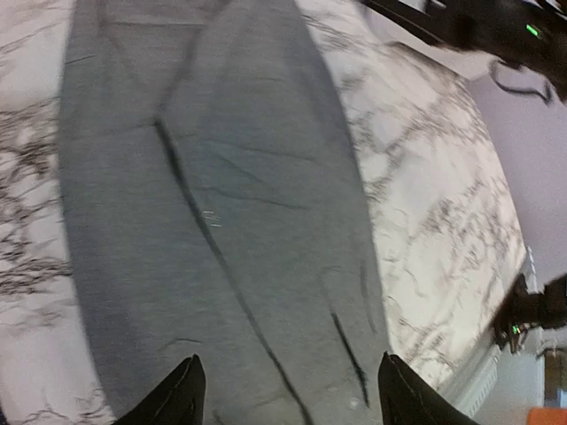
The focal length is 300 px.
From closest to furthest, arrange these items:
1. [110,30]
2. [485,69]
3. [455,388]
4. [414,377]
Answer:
[414,377]
[110,30]
[455,388]
[485,69]

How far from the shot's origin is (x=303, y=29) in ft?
1.03

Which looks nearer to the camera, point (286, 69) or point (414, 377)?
point (414, 377)

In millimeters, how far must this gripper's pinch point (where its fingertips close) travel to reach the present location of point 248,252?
133

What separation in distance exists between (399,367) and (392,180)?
27.7 cm

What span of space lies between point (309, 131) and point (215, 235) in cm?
13.4

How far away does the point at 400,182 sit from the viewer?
33.5 centimetres

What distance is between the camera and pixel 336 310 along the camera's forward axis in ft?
0.82

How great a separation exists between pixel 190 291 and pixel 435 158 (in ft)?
1.20

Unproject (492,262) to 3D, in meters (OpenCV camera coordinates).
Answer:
(0.351, 0.076, 0.432)

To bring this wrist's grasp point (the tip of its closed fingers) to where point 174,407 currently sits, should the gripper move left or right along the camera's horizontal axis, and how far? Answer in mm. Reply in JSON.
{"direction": "left", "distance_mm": 33}

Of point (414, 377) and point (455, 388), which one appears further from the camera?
point (455, 388)

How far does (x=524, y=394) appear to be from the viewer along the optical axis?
474 mm

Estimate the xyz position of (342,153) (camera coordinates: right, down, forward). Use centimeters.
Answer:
(5.3, -6.4, 28.9)

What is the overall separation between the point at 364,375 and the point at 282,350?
9.8cm

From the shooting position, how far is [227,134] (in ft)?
0.76

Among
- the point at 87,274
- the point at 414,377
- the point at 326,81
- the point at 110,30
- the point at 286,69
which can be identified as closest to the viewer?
the point at 414,377

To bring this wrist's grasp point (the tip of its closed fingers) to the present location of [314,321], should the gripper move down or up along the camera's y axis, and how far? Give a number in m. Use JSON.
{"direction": "down", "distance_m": 0.032}

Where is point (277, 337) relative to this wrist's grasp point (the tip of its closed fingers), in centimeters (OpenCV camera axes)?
(-1.0, 3.8, 12.4)

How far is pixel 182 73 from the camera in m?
0.23

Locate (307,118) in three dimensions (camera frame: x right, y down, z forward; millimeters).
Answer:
(18, -96, 276)

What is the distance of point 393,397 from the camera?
3.02 inches

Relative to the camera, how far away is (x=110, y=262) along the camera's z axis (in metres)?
0.17

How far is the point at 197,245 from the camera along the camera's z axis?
20.2 cm

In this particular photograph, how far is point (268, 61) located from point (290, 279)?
213 mm

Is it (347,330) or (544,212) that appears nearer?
(347,330)

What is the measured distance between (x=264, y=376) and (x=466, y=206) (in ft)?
1.27
